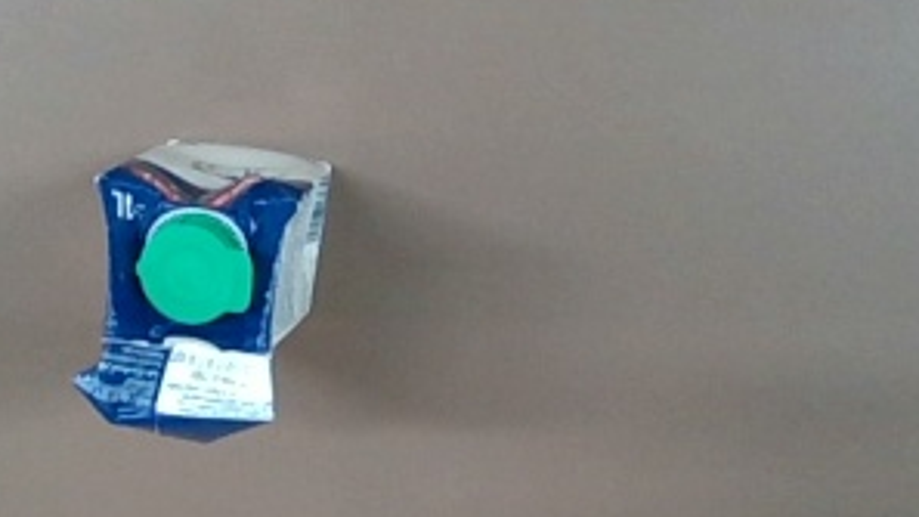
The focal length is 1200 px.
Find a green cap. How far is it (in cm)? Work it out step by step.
Position in the image: (196, 270)
Opposite edges: (175, 210), (212, 319)
Apparent size = √((212 − 175)² + (319 − 210)²) = 115 px
Physical size ≈ 3.4 cm
Depth = focal length × physical size / apparent size = 1200 × 3.4 / 115 = 35.5 cm
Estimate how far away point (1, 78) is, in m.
0.535
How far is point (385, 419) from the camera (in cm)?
56.3
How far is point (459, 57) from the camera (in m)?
0.529
